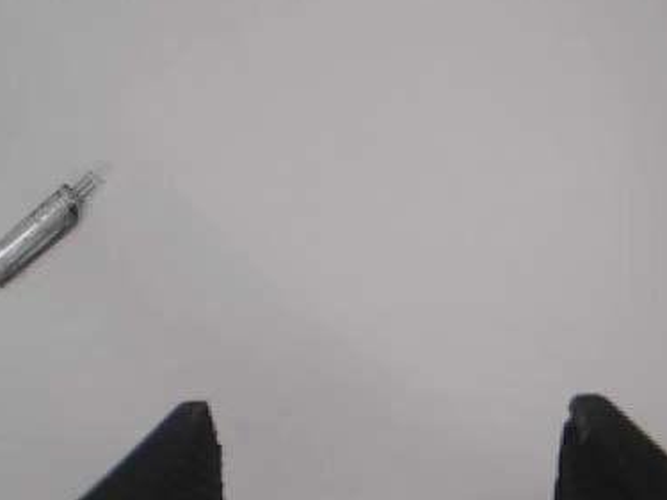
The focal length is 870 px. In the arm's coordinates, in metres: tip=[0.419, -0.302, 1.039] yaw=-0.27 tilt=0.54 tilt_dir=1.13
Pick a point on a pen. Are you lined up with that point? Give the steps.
Pen: pixel (54, 219)
Spot straight below the gripper: (312, 361)
Offset right in the picture ≈ -0.108 m
Offset up in the picture ≈ 0.060 m
Picture right, in the arm's axes = (cos(yaw), sin(yaw)) = (cos(-0.27), sin(-0.27)) = (0.964, -0.267)
Picture up, in the arm's axes = (-sin(yaw), cos(yaw)) = (0.267, 0.964)
Move = offset right · picture right + offset up · picture up = -0.108 · (0.964, -0.267) + 0.060 · (0.267, 0.964) = (-0.088, 0.087) m
Goal = tip + move = (0.419, -0.302) + (-0.088, 0.087) = (0.331, -0.215) m
Distance to move = √((-0.088)² + 0.087²) = 0.124 m
Lined up (within 0.02 m)? 0.124 ≥ 0.02, so no
